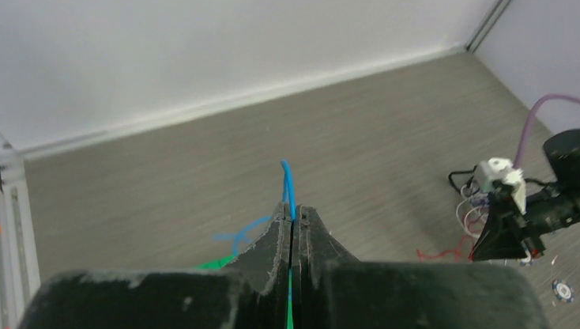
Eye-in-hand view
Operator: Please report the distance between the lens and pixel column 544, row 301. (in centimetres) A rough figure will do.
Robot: 59cm
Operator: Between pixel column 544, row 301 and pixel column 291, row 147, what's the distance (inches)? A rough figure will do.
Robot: 21in
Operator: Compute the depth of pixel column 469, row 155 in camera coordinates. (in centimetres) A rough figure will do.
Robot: 75cm
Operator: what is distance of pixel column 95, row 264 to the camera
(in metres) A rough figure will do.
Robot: 0.53m
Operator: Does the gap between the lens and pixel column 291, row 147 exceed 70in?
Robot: no
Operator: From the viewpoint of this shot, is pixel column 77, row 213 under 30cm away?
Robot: no
